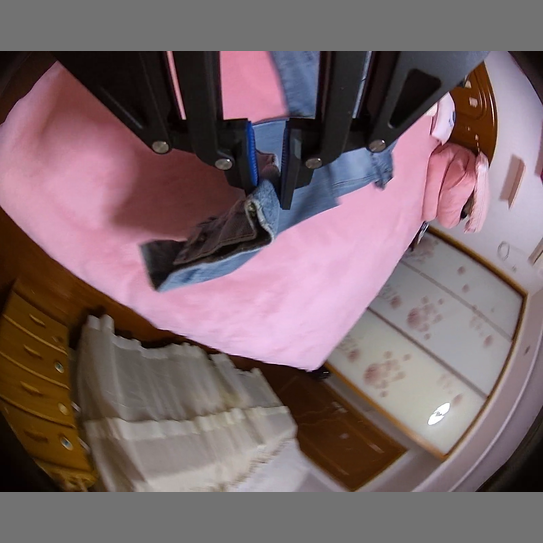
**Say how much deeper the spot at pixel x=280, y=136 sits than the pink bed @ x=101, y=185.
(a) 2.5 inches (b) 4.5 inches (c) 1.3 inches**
b

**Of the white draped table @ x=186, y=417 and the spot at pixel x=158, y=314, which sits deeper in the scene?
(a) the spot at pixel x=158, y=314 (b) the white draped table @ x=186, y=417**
b

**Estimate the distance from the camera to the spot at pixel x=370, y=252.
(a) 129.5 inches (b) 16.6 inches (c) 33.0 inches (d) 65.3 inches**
c

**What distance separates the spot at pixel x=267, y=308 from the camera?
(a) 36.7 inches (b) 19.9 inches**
b

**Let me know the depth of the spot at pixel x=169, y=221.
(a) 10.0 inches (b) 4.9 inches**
a

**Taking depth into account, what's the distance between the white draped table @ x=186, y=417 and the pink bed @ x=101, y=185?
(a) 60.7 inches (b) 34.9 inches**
b

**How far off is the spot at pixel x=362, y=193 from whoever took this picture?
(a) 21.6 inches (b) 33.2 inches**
a

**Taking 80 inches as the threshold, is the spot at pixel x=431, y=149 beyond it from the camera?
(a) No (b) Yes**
a

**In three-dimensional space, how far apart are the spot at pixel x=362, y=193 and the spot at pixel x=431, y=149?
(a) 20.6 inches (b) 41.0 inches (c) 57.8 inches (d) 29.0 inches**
b

